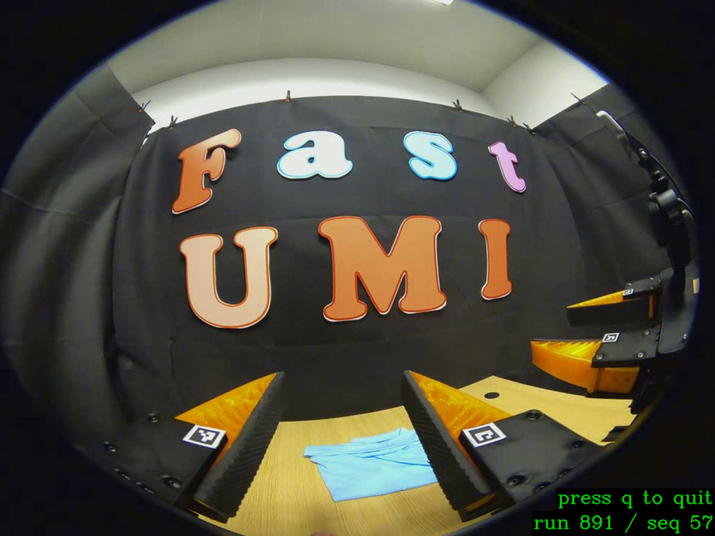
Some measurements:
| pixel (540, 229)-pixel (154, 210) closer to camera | pixel (154, 210) |
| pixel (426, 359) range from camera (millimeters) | 650 |
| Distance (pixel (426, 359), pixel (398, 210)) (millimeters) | 509 |
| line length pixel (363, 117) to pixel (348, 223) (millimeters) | 482 |
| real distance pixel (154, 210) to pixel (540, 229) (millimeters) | 1452 |
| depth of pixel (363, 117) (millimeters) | 695 |
